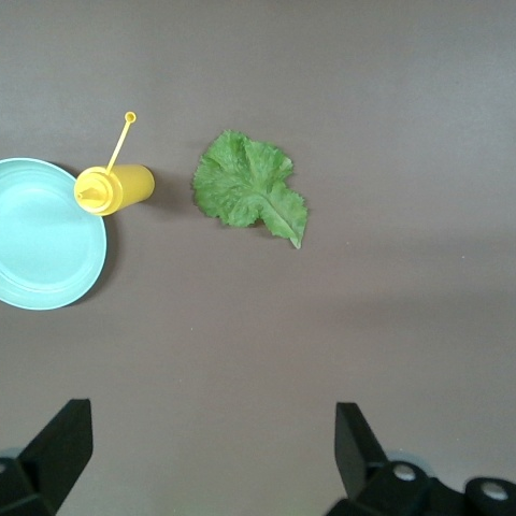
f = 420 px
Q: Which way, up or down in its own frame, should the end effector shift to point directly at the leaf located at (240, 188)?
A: up
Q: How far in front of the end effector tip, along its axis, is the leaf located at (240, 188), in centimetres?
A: 38.1
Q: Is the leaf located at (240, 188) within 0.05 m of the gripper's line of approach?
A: No.
